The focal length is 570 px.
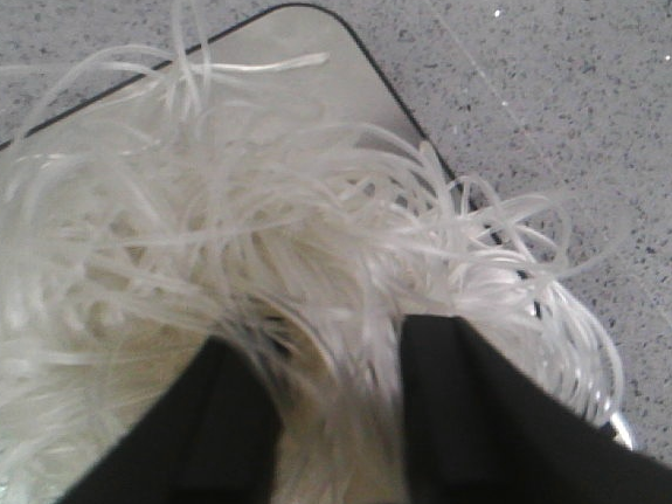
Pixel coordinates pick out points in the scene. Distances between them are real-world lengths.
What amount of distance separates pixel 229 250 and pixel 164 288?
0.051ft

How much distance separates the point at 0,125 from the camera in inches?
8.10

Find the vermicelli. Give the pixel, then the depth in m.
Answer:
(234, 234), 0.121 m

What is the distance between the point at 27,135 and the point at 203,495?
6.55 inches

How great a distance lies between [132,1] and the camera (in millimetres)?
223

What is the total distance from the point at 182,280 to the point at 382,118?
9.5cm

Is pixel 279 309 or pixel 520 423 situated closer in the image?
pixel 520 423

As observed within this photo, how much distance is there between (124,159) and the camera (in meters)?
0.138

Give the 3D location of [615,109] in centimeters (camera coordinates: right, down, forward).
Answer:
(11.7, -6.0, 24.0)

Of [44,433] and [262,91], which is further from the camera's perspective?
[262,91]

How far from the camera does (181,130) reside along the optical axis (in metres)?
0.157

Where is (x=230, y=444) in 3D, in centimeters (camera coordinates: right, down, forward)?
(-1.5, 2.7, 8.3)

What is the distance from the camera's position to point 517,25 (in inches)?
9.58

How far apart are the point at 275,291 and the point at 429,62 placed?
156mm

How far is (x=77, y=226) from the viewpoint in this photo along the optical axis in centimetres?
13.3

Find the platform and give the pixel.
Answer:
(297, 40)

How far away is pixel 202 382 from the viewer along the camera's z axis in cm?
9.4

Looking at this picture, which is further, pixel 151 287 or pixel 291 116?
pixel 291 116

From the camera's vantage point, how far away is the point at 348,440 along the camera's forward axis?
0.355 feet
